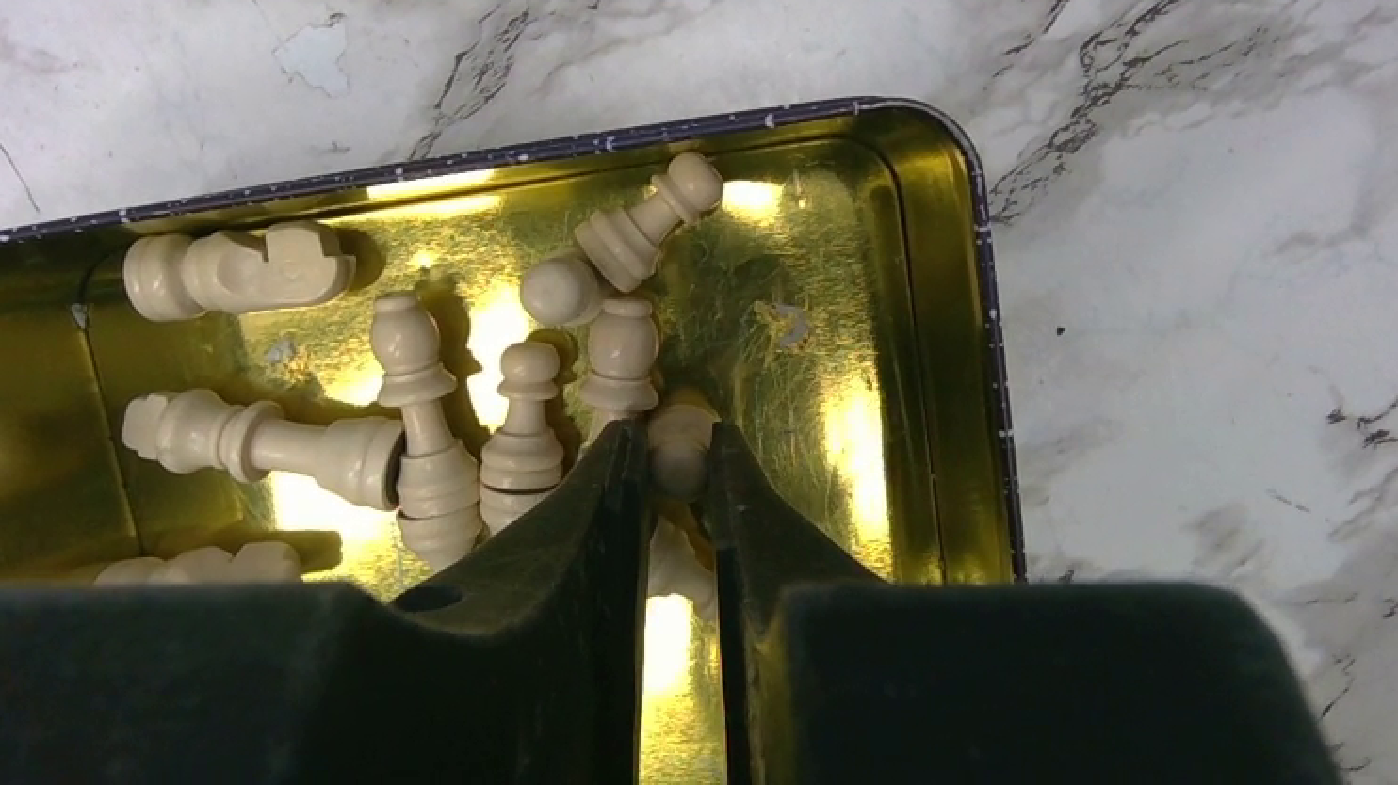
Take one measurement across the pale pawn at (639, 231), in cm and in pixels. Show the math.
Actual size: about 2.8 cm
Endpoints: (594, 266), (717, 173)
Size in the image = sqrt((717 - 594)^2 + (266 - 173)^2) = 154 px
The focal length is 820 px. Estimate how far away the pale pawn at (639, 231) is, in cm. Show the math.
Depth = focal length * actual size / size in the image = 820 * 2.8 / 154 = 14.9 cm
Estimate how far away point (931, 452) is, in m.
0.166
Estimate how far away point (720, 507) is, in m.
0.104
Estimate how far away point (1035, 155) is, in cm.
16.6
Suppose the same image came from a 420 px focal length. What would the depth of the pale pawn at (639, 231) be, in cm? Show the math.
Depth = focal length * actual size / size in the image = 420 * 2.8 / 154 = 7.6 cm
